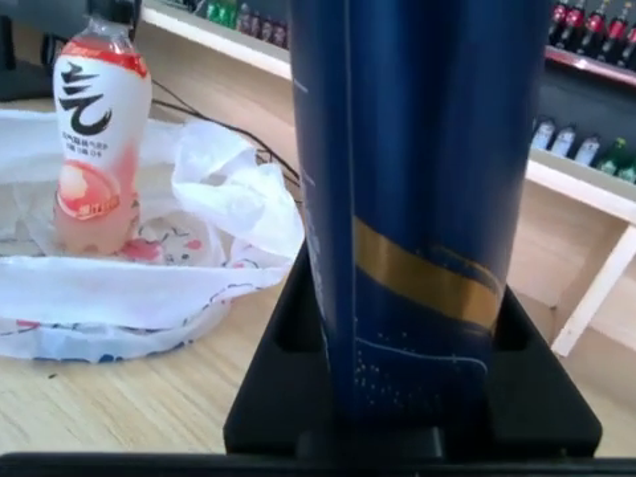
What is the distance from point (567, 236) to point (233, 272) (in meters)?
0.382

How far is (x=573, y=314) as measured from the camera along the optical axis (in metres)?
0.408

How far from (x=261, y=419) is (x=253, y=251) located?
280mm

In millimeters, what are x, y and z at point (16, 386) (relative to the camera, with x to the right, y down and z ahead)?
(-169, 83, 258)

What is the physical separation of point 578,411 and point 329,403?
39 mm

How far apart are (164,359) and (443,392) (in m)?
0.272

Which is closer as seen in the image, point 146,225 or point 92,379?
point 92,379

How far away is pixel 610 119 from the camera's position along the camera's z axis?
1.607m

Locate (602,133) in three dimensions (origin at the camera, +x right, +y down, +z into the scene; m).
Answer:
(1.140, -0.423, 1.638)

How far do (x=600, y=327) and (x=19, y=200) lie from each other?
61.1cm

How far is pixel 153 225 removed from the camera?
39.7cm

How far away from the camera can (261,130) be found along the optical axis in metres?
0.688

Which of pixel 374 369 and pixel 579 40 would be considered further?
pixel 579 40

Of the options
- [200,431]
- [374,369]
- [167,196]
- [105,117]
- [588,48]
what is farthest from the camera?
[588,48]

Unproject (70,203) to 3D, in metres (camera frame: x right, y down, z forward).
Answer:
(-0.189, -0.027, 0.351)

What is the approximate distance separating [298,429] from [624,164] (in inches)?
76.57

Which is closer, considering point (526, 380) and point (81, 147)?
point (526, 380)

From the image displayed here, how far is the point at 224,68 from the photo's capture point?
689 mm

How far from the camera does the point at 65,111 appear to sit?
0.316m

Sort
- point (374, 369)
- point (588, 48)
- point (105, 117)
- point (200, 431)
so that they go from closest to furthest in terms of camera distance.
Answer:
1. point (374, 369)
2. point (200, 431)
3. point (105, 117)
4. point (588, 48)

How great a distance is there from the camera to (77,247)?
14.47 inches

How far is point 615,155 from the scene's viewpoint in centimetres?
159.5

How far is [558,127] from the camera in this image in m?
1.724
